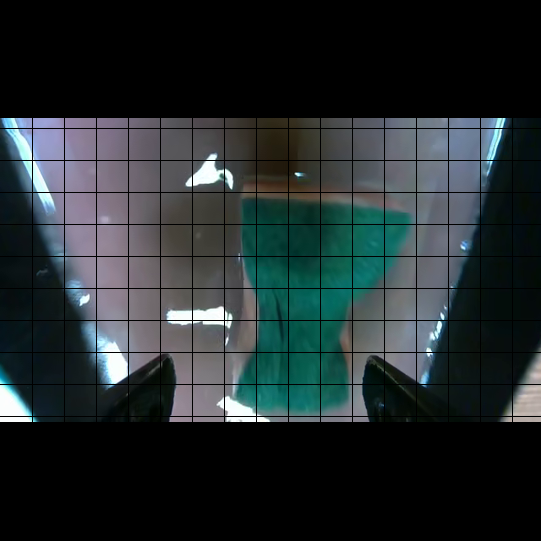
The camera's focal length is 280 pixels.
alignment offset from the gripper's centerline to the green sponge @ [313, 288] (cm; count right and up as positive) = (+2, +3)
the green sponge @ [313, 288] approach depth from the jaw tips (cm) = 1
